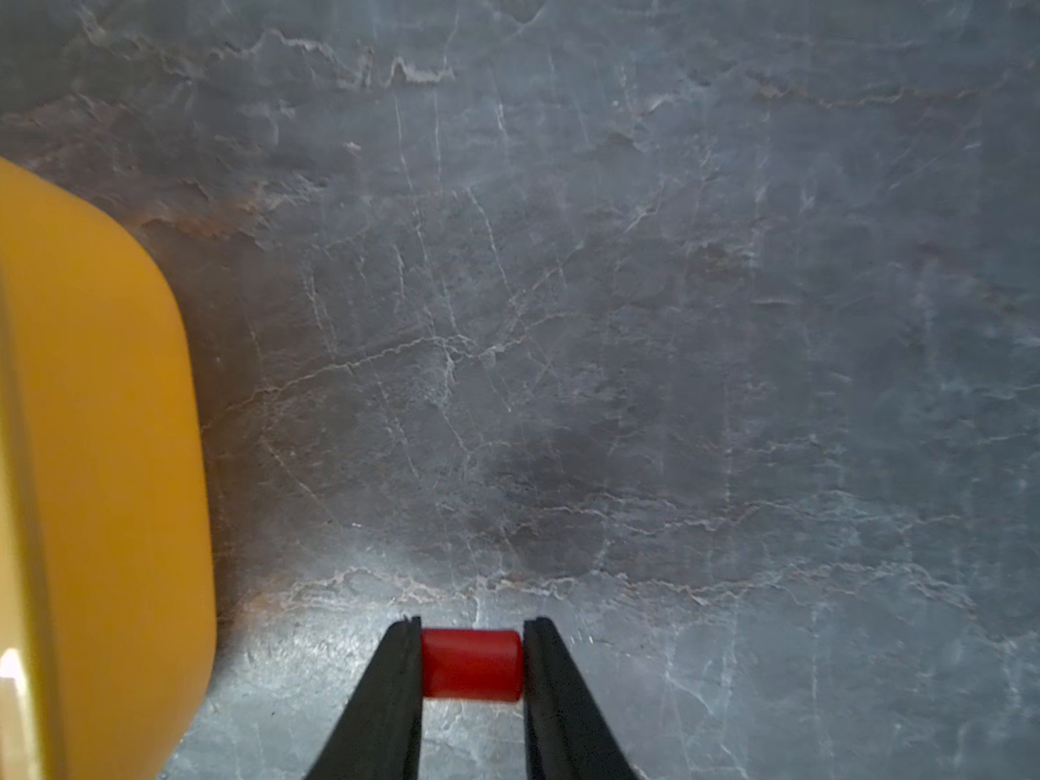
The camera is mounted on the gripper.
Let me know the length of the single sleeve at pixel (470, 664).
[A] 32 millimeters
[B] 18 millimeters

B

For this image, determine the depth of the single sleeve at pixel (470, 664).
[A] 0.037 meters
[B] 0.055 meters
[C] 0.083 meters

C

